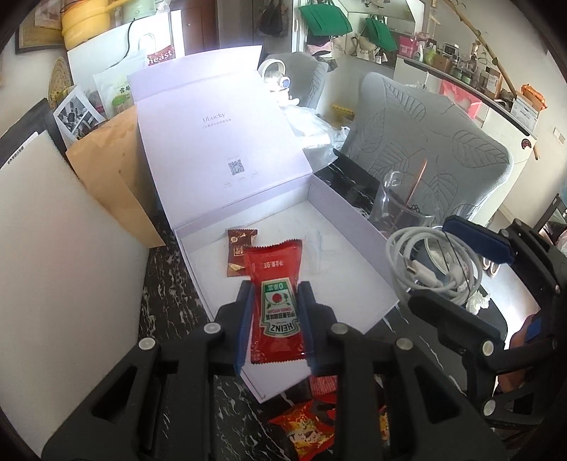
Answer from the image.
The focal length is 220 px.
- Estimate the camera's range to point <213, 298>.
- ~25.8 cm
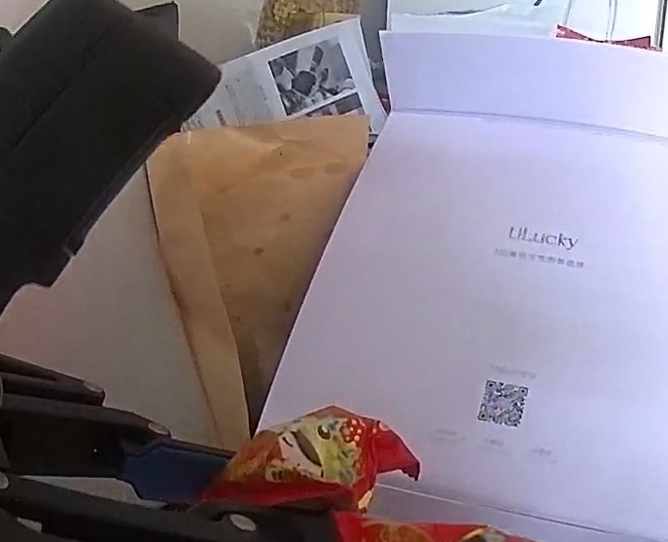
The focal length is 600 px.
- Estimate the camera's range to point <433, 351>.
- ~27.1 cm
